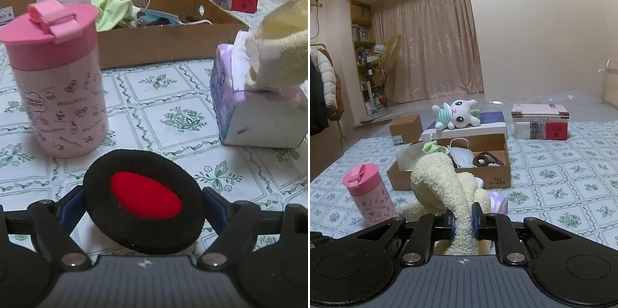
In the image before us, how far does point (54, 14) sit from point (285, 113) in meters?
0.225

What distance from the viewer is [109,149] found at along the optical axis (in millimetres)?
249

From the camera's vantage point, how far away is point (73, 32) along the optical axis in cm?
14.3

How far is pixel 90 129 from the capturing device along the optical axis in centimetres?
22.8

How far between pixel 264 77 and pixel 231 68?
9.6 cm

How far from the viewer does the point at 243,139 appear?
0.806 feet

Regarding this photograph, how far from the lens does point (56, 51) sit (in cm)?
15.3

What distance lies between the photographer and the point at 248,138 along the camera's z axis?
0.244 m

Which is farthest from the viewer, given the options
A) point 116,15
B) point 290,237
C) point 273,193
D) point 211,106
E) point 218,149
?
point 116,15

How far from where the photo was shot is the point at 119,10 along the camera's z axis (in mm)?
351

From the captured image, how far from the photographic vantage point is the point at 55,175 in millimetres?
223

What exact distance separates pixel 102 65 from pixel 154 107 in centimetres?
11.4

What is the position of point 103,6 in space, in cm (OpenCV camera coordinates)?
(-8.9, -26.1, 36.2)

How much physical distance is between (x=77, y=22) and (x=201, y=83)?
218 mm

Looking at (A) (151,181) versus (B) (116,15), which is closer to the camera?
(A) (151,181)

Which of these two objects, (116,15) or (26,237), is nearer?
(26,237)

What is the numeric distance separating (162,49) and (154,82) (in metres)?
0.061

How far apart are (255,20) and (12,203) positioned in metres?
0.692

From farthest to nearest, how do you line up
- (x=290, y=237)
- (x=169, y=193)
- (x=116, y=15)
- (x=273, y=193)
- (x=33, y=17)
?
(x=116, y=15) > (x=273, y=193) > (x=33, y=17) > (x=169, y=193) > (x=290, y=237)

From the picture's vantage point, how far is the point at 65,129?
211mm

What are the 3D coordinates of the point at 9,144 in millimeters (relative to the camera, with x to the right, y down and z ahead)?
(-164, -8, 238)

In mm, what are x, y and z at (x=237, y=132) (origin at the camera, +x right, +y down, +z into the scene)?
(87, -21, 239)

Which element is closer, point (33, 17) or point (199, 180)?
point (33, 17)
